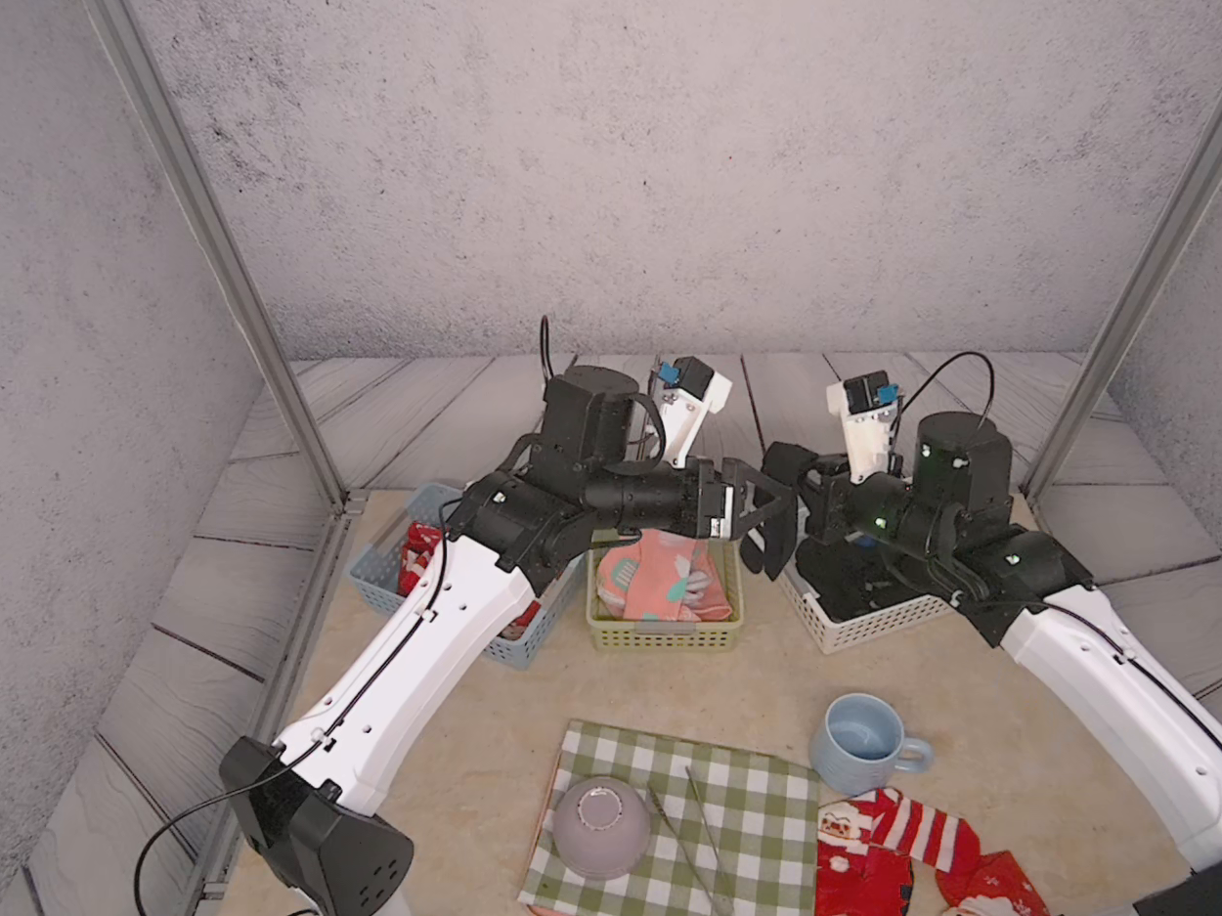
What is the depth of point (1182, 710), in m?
0.458
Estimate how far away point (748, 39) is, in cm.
78.4
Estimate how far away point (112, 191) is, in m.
0.764
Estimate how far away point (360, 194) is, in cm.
90.4
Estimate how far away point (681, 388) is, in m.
0.601
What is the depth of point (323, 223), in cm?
93.2
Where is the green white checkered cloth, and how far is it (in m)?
(729, 864), 0.841 m
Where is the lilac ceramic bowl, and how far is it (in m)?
(602, 823), 0.810 m
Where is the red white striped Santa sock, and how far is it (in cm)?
(899, 824), 86.9 cm
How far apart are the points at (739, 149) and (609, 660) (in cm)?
66.8
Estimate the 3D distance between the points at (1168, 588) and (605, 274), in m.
0.846
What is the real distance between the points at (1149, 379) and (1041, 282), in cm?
19.6
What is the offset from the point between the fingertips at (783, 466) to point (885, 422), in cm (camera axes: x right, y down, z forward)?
6.7, -2.6, -11.1
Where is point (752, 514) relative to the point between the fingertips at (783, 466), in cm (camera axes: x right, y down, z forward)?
-5.1, 5.4, -13.4
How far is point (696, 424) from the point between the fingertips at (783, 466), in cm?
16.9
